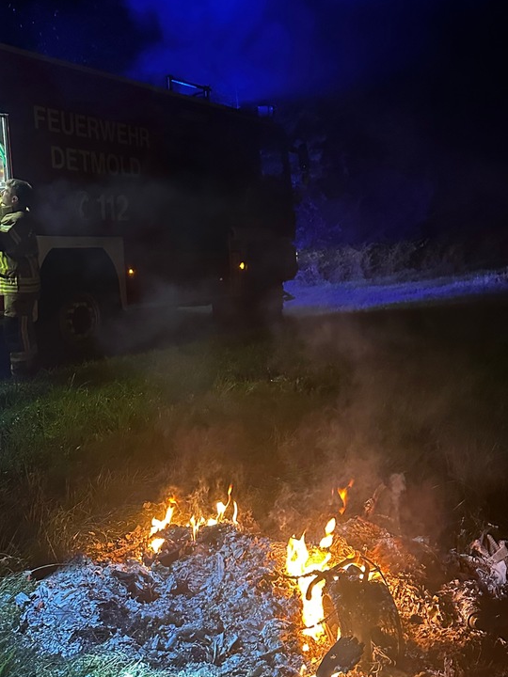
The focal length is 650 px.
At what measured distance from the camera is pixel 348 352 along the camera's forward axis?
8189 mm

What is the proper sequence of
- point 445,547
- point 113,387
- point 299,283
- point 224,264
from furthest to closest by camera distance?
1. point 299,283
2. point 224,264
3. point 113,387
4. point 445,547

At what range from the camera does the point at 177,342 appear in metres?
9.63

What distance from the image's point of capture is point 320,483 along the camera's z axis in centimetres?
382

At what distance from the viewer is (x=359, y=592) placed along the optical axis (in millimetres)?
2785

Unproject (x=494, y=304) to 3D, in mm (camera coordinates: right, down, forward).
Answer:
(5039, -721, 13782)

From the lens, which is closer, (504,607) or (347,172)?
(504,607)

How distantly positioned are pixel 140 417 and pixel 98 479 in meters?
1.25

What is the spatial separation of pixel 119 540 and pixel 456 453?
83.9 inches

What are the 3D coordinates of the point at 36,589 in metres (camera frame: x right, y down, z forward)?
(-1.02, 1.17, 3.00)

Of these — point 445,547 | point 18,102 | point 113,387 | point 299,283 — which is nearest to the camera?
point 445,547

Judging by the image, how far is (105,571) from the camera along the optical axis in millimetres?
3193

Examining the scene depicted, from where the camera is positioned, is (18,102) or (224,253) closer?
(18,102)

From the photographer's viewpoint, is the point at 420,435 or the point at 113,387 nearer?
the point at 420,435

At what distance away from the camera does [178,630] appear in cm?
281

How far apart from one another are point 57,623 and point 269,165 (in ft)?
33.2

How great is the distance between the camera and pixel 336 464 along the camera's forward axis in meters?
4.08

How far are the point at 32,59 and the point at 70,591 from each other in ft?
21.3

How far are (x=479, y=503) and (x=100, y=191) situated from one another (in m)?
6.44

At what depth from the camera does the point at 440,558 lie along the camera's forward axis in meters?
3.20

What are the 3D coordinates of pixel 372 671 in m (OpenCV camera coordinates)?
(0.46, 1.31, 2.56)

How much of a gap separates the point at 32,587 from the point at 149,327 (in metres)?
7.05

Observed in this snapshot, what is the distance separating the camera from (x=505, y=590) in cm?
299
